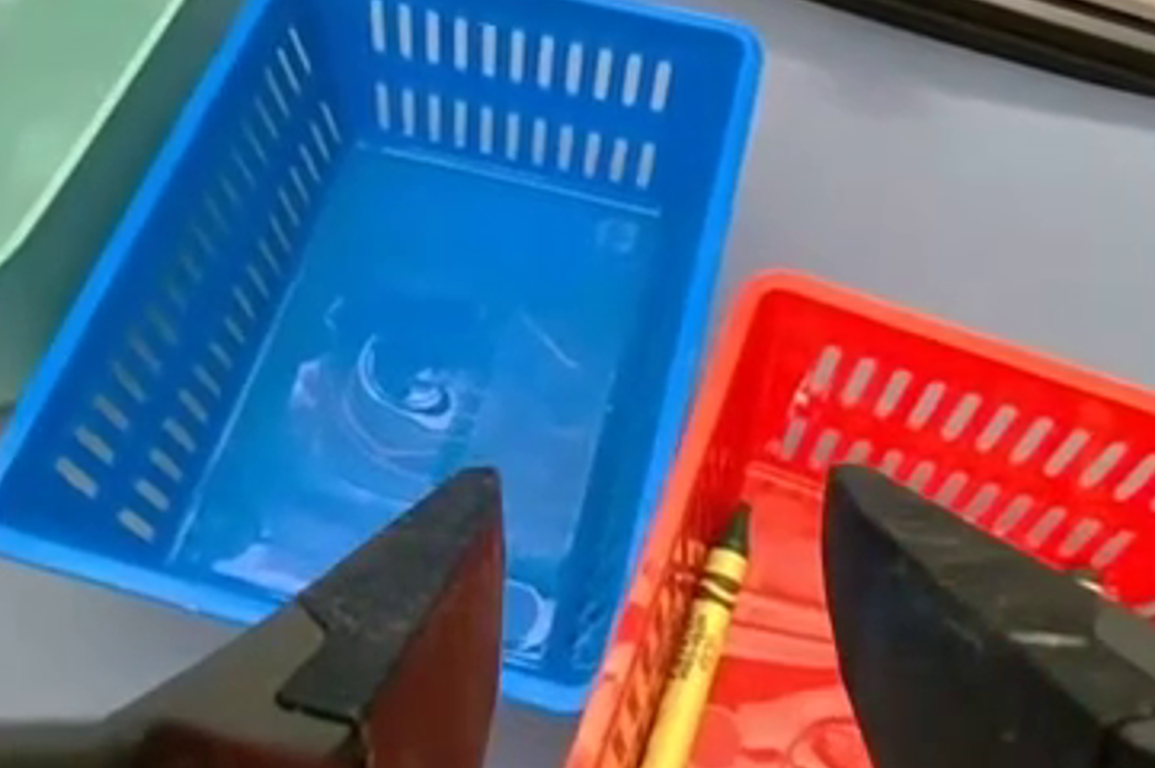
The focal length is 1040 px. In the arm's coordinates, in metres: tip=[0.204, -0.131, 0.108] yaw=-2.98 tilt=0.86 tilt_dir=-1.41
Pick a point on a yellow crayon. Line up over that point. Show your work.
Yellow crayon: pixel (673, 712)
Where the gripper would land: (643, 652)
Offset right in the picture ≈ 0.008 m
Offset up in the picture ≈ -0.001 m
Picture right, in the arm's axes = (cos(yaw), sin(yaw)) = (cos(-2.98), sin(-2.98)) = (-0.987, -0.161)
Picture up, in the arm's axes = (-sin(yaw), cos(yaw)) = (0.161, -0.987)
Move = offset right * picture right + offset up * picture up = 0.008 * (-0.987, -0.161) + (-0.001) * (0.161, -0.987) = (-0.008, 0.000) m
New position = tip + move = (0.204, -0.131) + (-0.008, 0.000) = (0.196, -0.131) m
Length of the move = sqrt((-0.008)^2 + 0.000^2) = 0.008 m
Lined up before the move (within 0.02 m)? 0.008 < 0.02, so yes
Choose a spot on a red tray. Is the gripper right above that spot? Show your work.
Red tray: pixel (785, 756)
Where the gripper would land: (643, 652)
Offset right in the picture ≈ 0.031 m
Offset up in the picture ≈ -0.009 m
Picture right, in the arm's axes = (cos(yaw), sin(yaw)) = (cos(-2.98), sin(-2.98)) = (-0.987, -0.161)
Picture up, in the arm's axes = (-sin(yaw), cos(yaw)) = (0.161, -0.987)
Move = offset right * picture right + offset up * picture up = 0.031 * (-0.987, -0.161) + (-0.009) * (0.161, -0.987) = (-0.032, 0.004) m
New position = tip + move = (0.204, -0.131) + (-0.032, 0.004) = (0.172, -0.127) m
Length of the move = sqrt((-0.032)^2 + 0.004^2) = 0.032 m
Lined up (within 0.02 m)? 0.032 >= 0.02, so no
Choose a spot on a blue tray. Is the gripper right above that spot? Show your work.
Blue tray: pixel (407, 318)
Where the gripper would land: (643, 652)
Offset right in the picture ≈ -0.052 m
Offset up in the picture ≈ 0.091 m
Picture right, in the arm's axes = (cos(yaw), sin(yaw)) = (cos(-2.98), sin(-2.98)) = (-0.987, -0.161)
Picture up, in the arm's axes = (-sin(yaw), cos(yaw)) = (0.161, -0.987)
Move = offset right * picture right + offset up * picture up = -0.052 * (-0.987, -0.161) + 0.091 * (0.161, -0.987) = (0.066, -0.081) m
New position = tip + move = (0.204, -0.131) + (0.066, -0.081) = (0.270, -0.212) m
Length of the move = sqrt(0.066^2 + (-0.081)^2) = 0.104 m
Lined up (within 0.02 m)? 0.104 >= 0.02, so no
